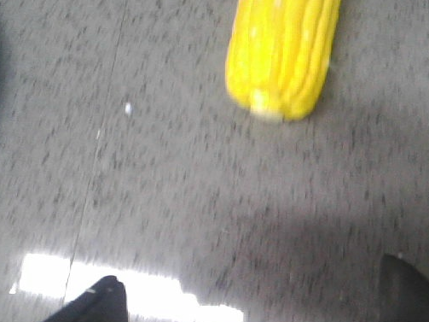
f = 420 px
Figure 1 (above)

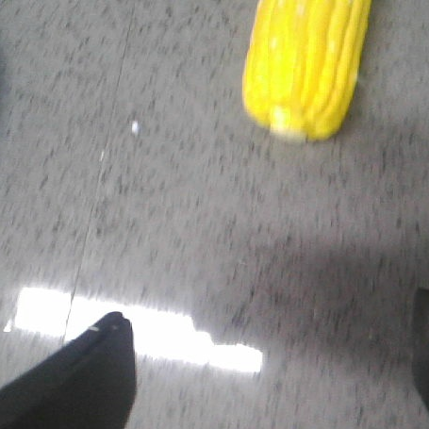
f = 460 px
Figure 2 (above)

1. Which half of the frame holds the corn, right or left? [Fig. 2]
Right
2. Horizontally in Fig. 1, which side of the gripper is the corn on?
Right
